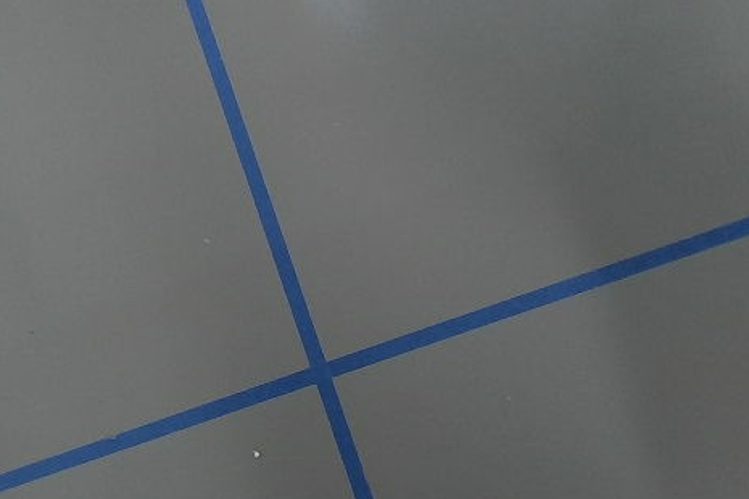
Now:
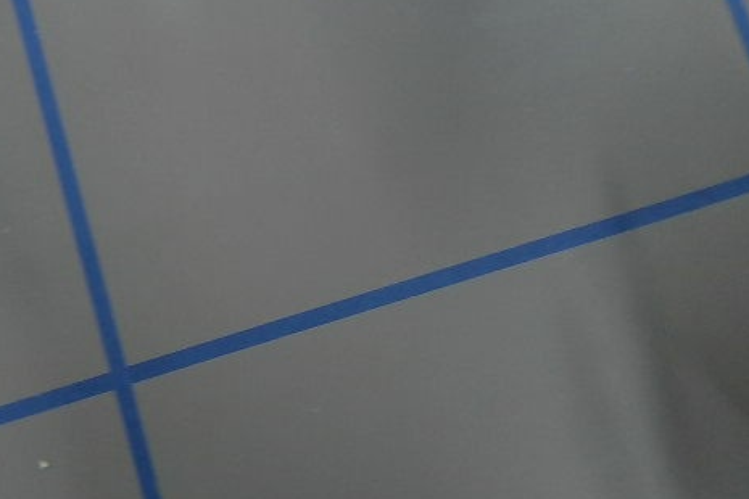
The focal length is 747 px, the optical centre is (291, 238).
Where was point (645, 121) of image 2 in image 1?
out of view
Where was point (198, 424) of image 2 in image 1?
[397, 413]
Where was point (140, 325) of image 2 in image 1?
[337, 323]
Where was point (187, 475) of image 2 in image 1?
[390, 461]
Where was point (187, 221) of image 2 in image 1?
[374, 223]
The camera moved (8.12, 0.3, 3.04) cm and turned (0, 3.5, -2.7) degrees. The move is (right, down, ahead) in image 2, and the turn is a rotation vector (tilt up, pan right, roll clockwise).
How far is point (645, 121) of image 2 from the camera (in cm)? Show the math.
Match in image 1: out of view, so can't triangulate
Estimated depth ≈ 43.0 cm
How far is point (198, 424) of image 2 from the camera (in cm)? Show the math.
Match in image 1: (397, 413)
Lens distortion: small
Without the rotation = (397, 413) rotated by (0, -3.5, 2.7) degrees = (343, 416)
Disparity in x = 343 - 198 = 145 px
Pixels from centre = 343 - 291 = 52 px
Depth = (focal length · move right - pixels from centre · move ahead) / disparity = (747 · 8.12 - 52 · 3.04) / 145 = (6065.64 - 158.08) / 145 = 5907.56 / 145 = 40.7 cm
